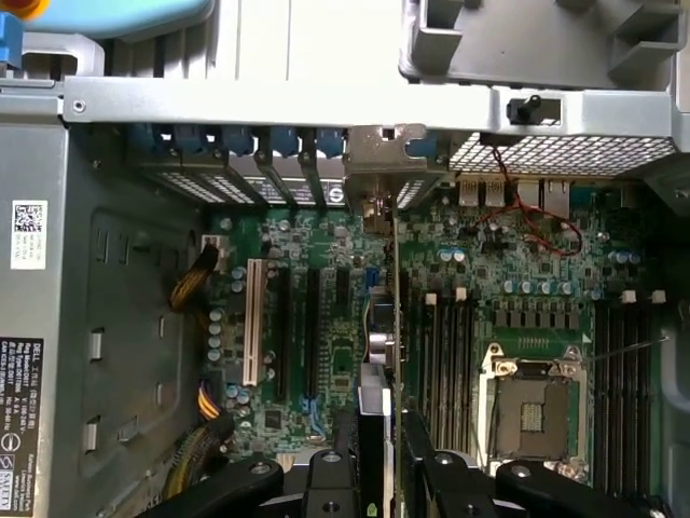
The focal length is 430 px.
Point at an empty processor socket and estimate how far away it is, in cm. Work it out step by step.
Pixel: (537, 406)
Opposite edges: (495, 419), (567, 419)
Apparent size = 567 - 495 = 72 px
Physical size: about 5.1 cm
Depth = focal length * physical size / apparent size = 430 * 5.1 / 72 = 30.5 cm
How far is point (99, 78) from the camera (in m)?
0.15
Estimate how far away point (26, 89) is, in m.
0.15
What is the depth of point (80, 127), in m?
0.16
